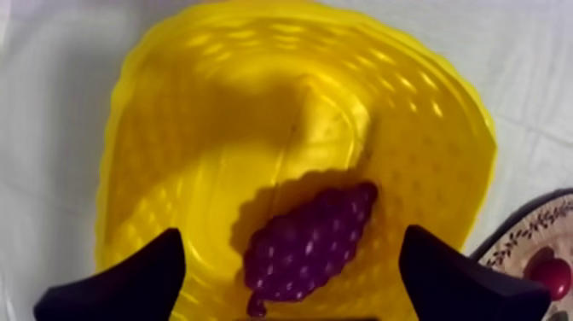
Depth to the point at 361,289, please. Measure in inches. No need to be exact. 9 inches
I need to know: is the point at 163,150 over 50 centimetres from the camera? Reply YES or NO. NO
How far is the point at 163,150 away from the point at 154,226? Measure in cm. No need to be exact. 6 centimetres
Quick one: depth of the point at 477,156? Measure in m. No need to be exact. 0.15 metres
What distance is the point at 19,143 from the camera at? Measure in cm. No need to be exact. 25 centimetres
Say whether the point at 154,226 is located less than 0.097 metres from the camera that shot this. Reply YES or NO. NO
